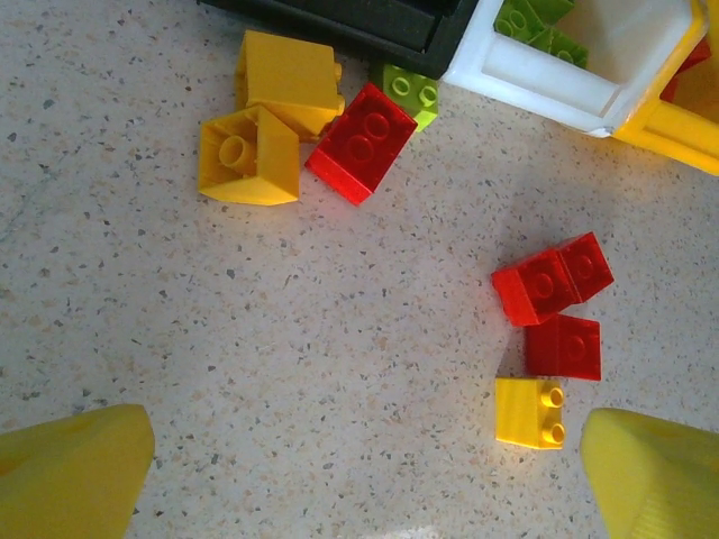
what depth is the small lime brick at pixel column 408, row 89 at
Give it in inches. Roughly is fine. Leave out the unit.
8
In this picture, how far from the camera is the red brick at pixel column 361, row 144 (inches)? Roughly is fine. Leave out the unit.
8
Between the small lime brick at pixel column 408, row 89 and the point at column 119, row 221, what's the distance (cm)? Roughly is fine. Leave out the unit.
14
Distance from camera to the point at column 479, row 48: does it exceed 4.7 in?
Yes
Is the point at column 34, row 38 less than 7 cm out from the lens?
No
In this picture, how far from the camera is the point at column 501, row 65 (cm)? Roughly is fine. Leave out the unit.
22
